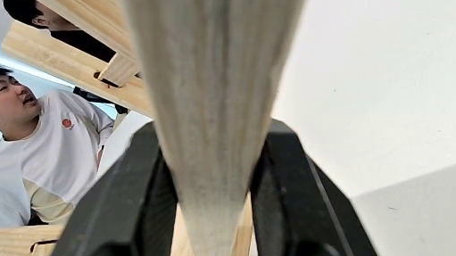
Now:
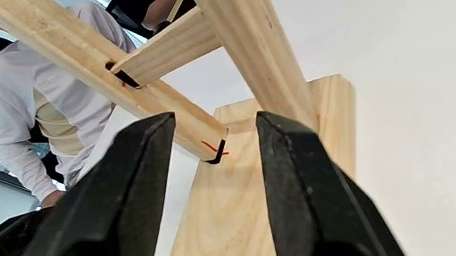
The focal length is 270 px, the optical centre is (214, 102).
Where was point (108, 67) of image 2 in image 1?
moved
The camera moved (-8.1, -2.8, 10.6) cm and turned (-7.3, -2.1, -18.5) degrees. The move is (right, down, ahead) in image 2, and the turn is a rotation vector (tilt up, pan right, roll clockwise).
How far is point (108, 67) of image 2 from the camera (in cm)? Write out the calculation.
In image 1: it moved, so can't triangulate
Depth by eye ≈ 19.4 cm
